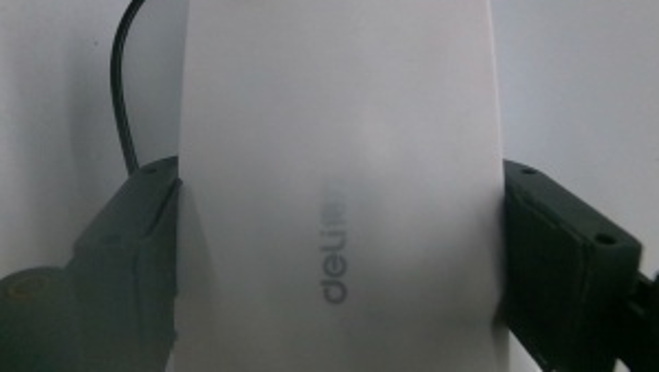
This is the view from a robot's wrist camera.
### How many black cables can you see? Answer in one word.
One

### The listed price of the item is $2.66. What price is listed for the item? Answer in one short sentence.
The listed price is $2.66.

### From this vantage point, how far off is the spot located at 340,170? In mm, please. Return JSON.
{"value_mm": 86}

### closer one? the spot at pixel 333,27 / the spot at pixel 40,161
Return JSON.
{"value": "spot at pixel 333,27"}

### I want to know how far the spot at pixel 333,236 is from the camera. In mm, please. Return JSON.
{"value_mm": 84}

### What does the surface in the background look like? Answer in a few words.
A plain, pale grey surface

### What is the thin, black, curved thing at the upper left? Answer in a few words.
A black cable

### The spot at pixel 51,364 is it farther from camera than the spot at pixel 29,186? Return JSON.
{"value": false}

